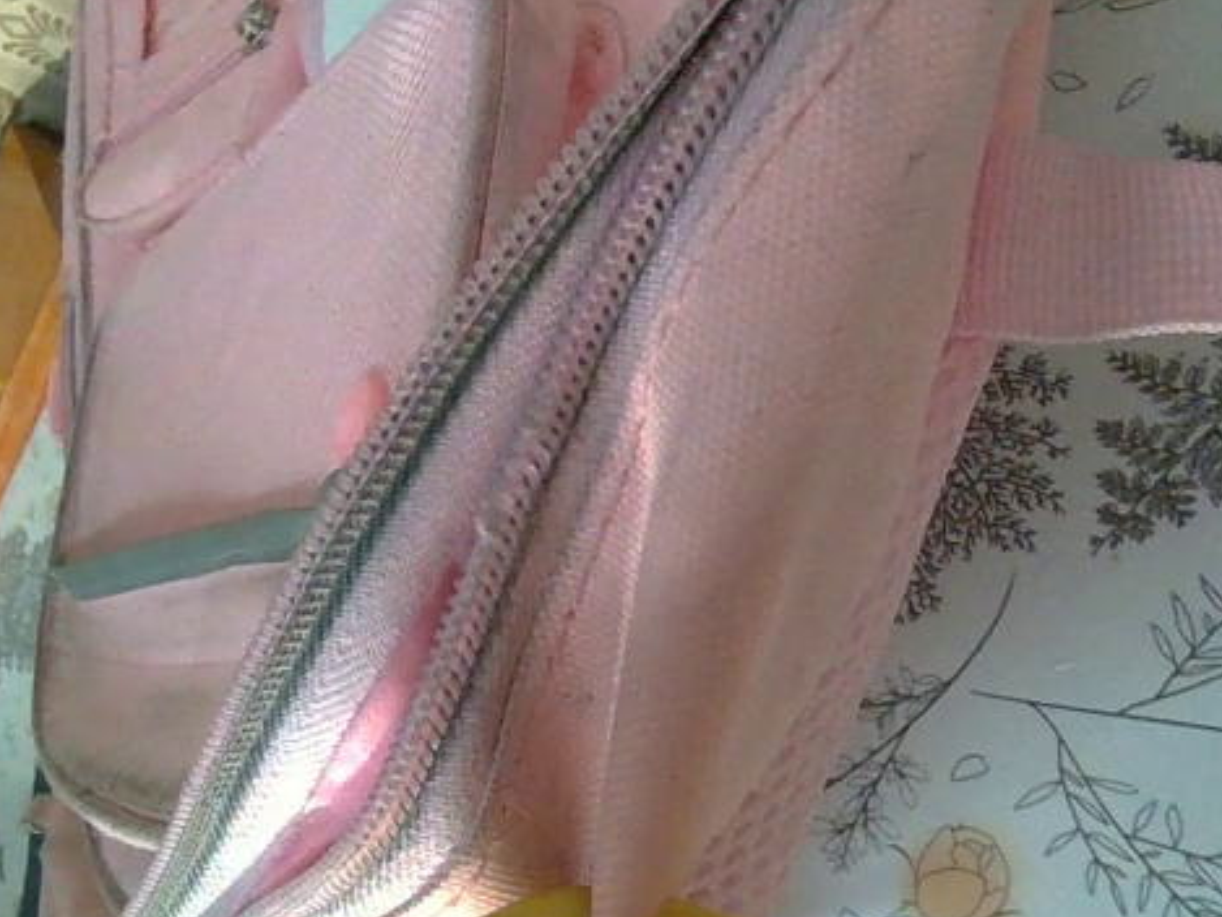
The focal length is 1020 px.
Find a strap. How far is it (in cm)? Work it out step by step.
Position in the image: (1093, 246)
Edge pixels: (1181, 333), (1185, 163)
Apparent size = sqrt((1185 - 1181)**2 + (333 - 163)**2) = 170 px
Actual size ~ 2.6 cm
Depth = focal length * actual size / apparent size = 1020 * 2.6 / 170 = 15.6 cm
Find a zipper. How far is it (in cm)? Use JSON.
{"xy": [736, 16], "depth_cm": 9.5}
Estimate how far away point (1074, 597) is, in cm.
17.2
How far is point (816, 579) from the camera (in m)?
0.115
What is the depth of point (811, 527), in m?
0.110
